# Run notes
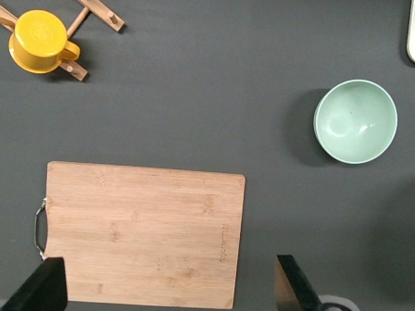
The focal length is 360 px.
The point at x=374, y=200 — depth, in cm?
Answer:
approximately 65.3 cm
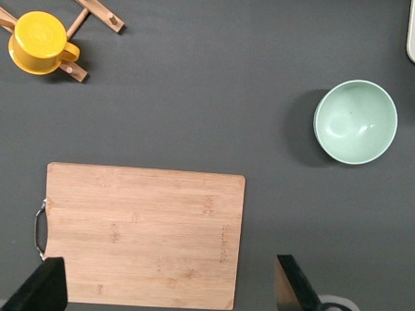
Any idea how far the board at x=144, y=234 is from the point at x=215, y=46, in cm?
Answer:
approximately 34.1 cm
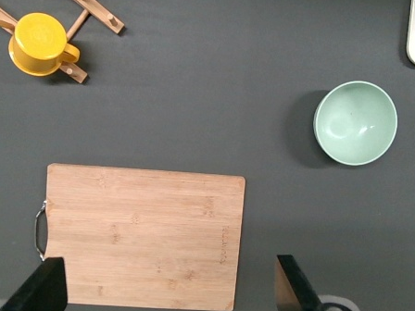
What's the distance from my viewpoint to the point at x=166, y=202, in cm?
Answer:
approximately 61.0 cm
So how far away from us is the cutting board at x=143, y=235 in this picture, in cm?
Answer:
approximately 61.4 cm
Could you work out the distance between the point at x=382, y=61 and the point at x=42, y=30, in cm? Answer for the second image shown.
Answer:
approximately 54.9 cm
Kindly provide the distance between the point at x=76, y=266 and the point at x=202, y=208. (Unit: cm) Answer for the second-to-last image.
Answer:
approximately 23.9 cm
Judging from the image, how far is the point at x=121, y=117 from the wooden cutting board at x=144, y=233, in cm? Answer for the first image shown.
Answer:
approximately 20.1 cm
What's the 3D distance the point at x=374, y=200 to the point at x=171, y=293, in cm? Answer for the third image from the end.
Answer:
approximately 39.6 cm
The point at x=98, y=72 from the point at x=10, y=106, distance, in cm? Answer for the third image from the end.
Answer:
approximately 15.7 cm
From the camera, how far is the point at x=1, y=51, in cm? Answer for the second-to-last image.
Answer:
approximately 57.1 cm
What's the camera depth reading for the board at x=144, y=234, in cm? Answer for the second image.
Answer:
approximately 61.4 cm
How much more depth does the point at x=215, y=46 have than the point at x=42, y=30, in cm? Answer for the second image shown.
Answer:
approximately 12.5 cm
